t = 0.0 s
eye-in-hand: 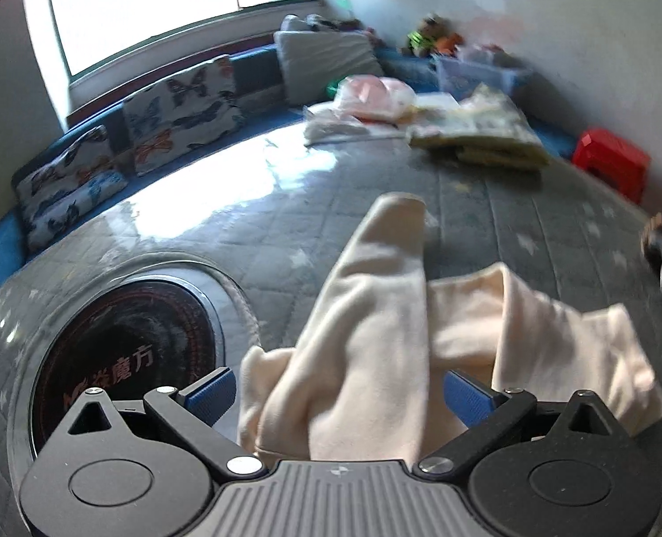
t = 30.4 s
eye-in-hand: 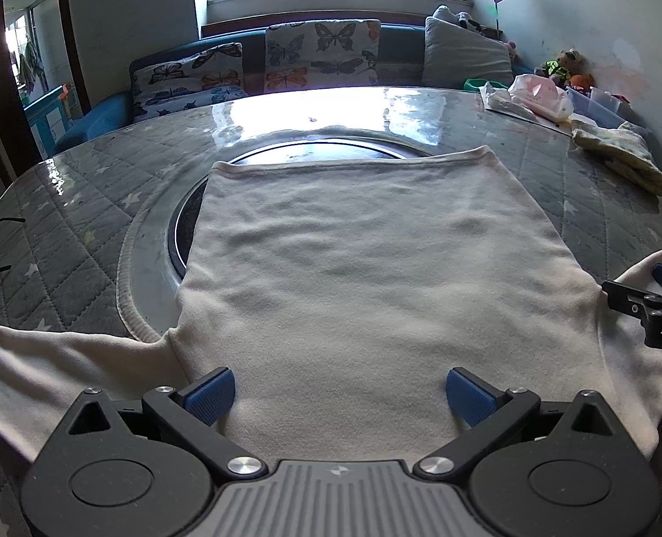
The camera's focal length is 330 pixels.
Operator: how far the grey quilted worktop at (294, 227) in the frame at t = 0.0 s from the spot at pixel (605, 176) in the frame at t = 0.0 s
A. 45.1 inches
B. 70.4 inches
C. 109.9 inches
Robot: A
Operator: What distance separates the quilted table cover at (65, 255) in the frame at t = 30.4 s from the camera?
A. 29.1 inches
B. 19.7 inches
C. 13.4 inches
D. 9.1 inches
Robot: D
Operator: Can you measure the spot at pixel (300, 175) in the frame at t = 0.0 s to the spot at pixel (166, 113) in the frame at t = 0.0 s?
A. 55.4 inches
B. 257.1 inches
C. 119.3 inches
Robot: A
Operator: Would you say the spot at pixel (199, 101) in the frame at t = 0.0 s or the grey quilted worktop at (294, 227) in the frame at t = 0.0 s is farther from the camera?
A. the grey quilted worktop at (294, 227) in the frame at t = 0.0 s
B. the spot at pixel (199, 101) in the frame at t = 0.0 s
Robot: B
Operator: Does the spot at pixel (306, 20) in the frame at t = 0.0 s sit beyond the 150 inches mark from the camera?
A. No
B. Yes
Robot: A
